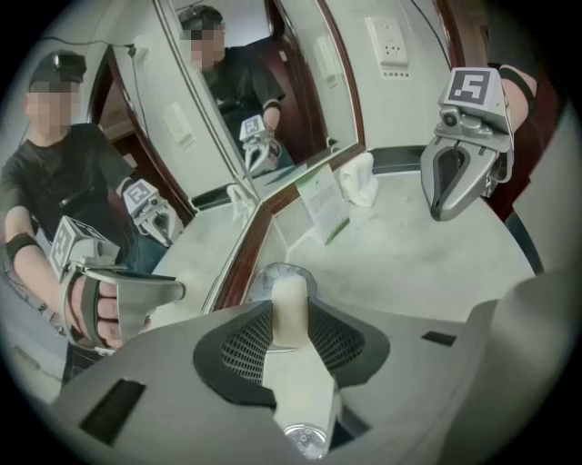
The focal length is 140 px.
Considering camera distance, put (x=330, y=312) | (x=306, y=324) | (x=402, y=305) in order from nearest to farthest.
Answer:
(x=330, y=312) < (x=306, y=324) < (x=402, y=305)

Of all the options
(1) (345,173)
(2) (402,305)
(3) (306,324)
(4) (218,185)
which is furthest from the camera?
(4) (218,185)

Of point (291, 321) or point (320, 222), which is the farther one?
point (320, 222)

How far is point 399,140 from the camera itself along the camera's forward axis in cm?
31.6

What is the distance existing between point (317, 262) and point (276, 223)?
0.114 metres

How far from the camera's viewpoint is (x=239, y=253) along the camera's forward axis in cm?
16.5

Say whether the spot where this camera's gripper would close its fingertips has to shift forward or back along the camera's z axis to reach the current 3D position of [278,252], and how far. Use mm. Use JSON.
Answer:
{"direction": "forward", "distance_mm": 161}

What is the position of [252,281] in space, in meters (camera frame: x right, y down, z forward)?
(-0.048, 0.066, 0.173)

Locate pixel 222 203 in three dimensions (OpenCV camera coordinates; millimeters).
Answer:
(-331, -138, 641)

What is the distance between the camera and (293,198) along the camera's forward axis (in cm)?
25.8

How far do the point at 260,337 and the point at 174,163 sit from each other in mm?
792

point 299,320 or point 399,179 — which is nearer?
point 299,320

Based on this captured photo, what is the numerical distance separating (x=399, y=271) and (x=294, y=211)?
0.756ft

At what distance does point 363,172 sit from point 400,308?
0.320 metres

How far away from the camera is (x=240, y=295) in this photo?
15.1 centimetres

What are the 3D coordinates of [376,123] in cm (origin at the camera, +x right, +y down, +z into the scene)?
(26.0, -32.3, 30.2)

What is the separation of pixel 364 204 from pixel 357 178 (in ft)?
0.232

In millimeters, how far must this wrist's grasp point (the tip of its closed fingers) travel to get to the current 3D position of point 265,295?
65

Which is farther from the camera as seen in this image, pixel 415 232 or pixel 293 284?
pixel 415 232

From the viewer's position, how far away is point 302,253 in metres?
0.298

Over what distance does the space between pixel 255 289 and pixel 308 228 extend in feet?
0.646

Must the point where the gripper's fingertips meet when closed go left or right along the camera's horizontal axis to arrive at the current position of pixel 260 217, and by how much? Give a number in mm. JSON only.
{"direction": "left", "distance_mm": 53}

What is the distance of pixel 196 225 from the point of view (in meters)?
0.600

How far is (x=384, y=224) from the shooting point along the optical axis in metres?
0.282

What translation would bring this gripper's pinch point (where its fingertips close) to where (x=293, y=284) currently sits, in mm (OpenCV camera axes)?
(-4, -7, 5)

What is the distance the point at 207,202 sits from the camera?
64.9 cm

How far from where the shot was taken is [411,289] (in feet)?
0.566
